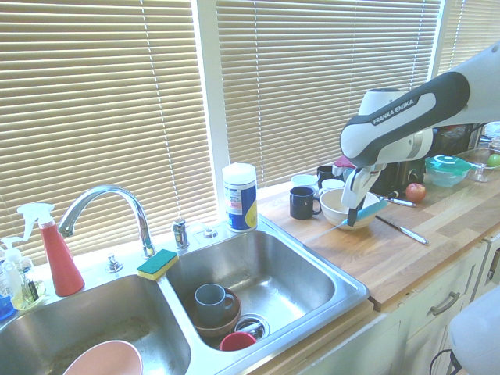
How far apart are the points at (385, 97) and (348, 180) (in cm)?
18.5
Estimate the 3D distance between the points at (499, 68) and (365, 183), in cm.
37.2
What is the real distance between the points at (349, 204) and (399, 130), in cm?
24.2
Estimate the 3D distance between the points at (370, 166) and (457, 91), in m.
0.300
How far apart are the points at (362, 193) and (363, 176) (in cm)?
5.1
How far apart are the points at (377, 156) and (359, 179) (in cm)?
11.7
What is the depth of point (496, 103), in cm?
39.6
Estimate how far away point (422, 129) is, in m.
0.474
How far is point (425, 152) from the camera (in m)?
0.600
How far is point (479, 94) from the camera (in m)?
0.401
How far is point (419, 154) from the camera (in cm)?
59.9
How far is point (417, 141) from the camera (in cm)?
57.6
